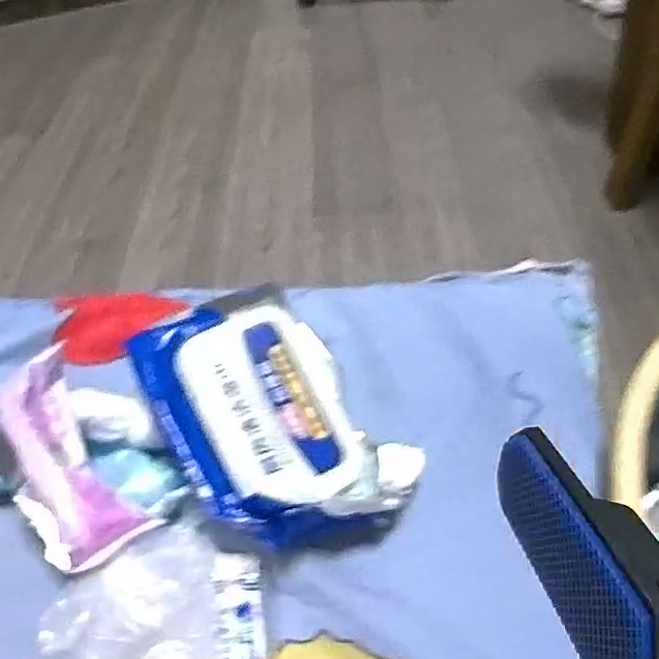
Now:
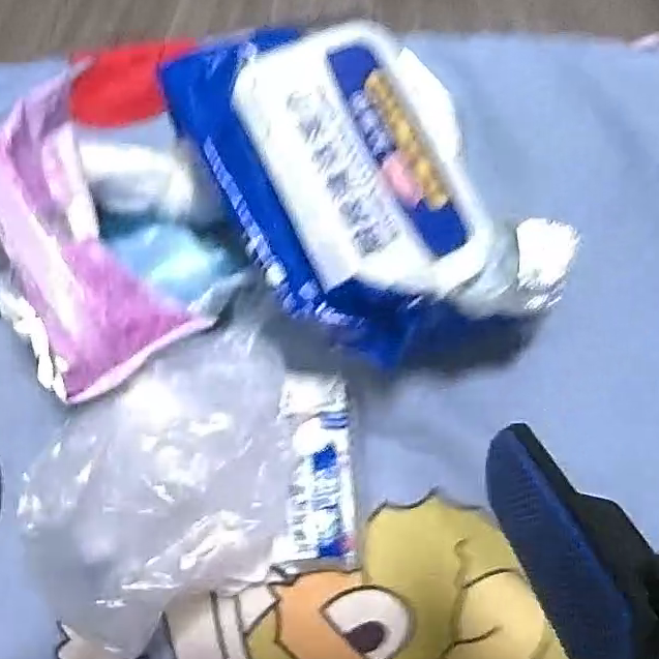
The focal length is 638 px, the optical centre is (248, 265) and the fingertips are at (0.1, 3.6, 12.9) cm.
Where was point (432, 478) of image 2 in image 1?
[320, 623]
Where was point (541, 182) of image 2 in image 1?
[407, 408]
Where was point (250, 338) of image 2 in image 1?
[190, 531]
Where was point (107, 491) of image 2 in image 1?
[97, 628]
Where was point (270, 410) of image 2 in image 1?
[204, 577]
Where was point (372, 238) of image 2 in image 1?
[273, 464]
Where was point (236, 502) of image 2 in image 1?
[181, 634]
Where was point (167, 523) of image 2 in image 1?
[137, 647]
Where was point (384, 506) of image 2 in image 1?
[287, 641]
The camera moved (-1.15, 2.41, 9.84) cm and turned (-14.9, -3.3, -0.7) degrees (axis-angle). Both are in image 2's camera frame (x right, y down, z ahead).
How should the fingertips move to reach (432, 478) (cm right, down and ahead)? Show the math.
In image 1: (320, 623)
Lens distortion: large, but it mostly cancels out here
Corrected for the turn = (320, 623) rotated by (14.9, 3.3, 0.7) degrees = (346, 431)
Disparity in x = 346 - 432 = -86 px
Pixels from centre = 346 - 248 = 98 px
Depth = (focal length × move right - pixels from centre × move ahead) / disparity = (638 × (-1.15) - 98 × 9.84) / (-86) = (-733.7 - 964.32) / (-86) = -1698.02 / (-86) = 19.7 cm
Right of the camera ≈ 6.2 cm
Down from the camera ≈ 7.1 cm
Offset = (right, down, depth) - fingertips = (6.2, 7.1, 19.7) - (0.1, 3.6, 12.9) = (6.1, 3.5, 6.8) cm
Would closing now pinch that exact spot? no
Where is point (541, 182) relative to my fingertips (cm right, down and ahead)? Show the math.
In image 1: (407, 408)
Lens distortion: too large to triangulate
Estimated depth ≈ 23.2 cm
Right of the camera ≈ 11.6 cm
Down from the camera ≈ -3.3 cm
Offset = (right, down, depth) - fingertips = (11.6, -3.3, 23.2) - (0.1, 3.6, 12.9) = (11.5, -6.9, 10.3) cm
Would closing now pinch that exact spot? no
